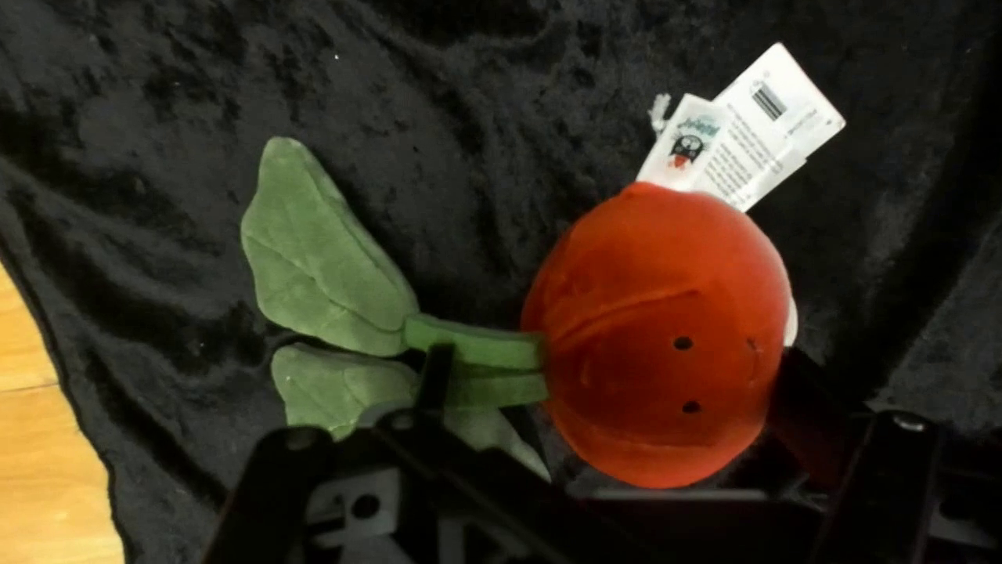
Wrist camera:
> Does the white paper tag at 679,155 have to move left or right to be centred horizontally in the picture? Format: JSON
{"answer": "left"}
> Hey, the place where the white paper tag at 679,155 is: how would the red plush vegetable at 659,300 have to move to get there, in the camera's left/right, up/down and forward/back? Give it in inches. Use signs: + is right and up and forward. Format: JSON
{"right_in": 0.7, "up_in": 1.7, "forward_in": 1.6}
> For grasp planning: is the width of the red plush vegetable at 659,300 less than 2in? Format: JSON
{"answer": false}
